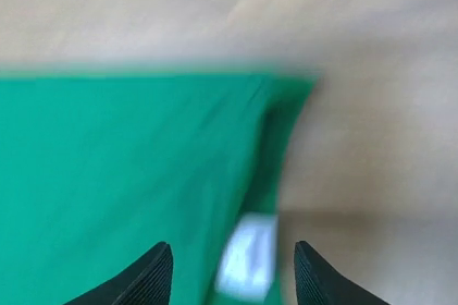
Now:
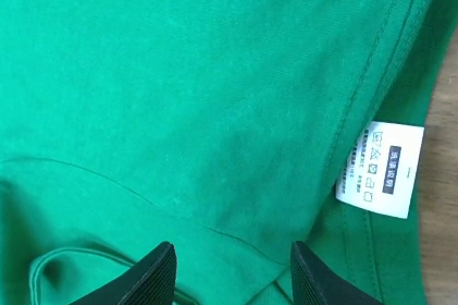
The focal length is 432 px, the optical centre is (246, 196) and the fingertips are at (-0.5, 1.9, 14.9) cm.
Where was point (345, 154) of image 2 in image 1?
[219, 248]
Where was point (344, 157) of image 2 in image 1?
[218, 252]
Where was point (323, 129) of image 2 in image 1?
[200, 231]
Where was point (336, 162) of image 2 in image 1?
[212, 256]
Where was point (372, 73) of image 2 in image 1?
[228, 185]
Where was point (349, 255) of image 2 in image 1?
out of view
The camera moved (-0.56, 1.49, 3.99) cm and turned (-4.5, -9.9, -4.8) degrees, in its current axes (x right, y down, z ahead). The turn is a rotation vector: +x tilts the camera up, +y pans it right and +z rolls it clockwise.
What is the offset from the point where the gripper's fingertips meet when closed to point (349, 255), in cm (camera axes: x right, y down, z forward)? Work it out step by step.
Match in image 1: out of view, so can't triangulate
Estimated depth ≈ 16.8 cm
Right of the camera = (x − centre x) × depth / focal length = (349 − 246) × 16.8 / 432 = 4.0 cm
Down from the camera = (y − centre y) × depth / focal length = (255 − 196) × 16.8 / 432 = 2.3 cm
From the fingertips = (right, down, depth) − fingertips = (4.0, 2.3, 16.8) − (-0.5, 1.9, 14.9) = (4.5, 0.4, 1.9) cm
Would the fingertips close on that exact spot? maybe
